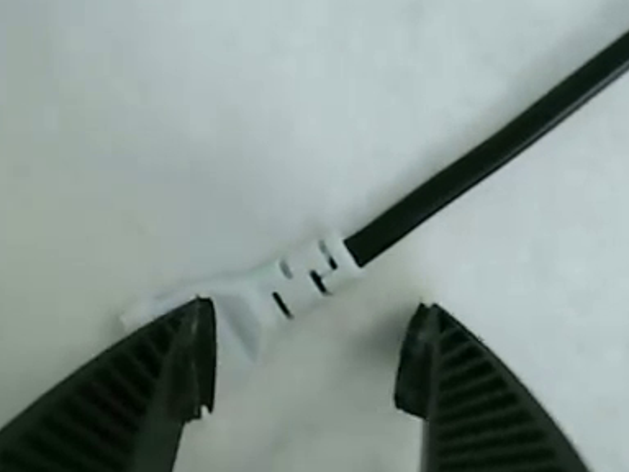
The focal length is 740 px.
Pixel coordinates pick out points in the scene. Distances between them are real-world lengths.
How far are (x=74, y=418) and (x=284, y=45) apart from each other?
0.078 metres

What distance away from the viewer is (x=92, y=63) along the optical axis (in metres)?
0.141

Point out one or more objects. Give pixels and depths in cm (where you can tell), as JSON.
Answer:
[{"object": "small white plug", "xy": [269, 290], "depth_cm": 14.5}, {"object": "black cable", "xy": [538, 105]}]

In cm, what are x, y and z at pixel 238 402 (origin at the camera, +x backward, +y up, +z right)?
(-15.1, -3.4, -1.5)

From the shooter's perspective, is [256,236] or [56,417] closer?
[56,417]

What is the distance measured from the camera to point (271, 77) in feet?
0.459

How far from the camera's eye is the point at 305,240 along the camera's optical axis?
143mm

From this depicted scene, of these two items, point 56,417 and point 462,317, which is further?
point 462,317

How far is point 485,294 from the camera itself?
146 mm

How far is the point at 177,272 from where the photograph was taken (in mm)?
145

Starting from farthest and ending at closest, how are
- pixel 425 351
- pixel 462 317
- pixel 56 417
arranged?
pixel 462 317, pixel 425 351, pixel 56 417

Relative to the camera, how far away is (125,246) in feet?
0.477

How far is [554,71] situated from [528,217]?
2.7 cm

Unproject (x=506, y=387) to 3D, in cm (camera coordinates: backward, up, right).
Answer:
(-11.2, -2.2, 2.8)

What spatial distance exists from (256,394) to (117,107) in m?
0.064

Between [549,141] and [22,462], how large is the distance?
106 millimetres

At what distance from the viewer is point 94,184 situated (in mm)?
144

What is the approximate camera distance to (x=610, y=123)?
5.58 inches
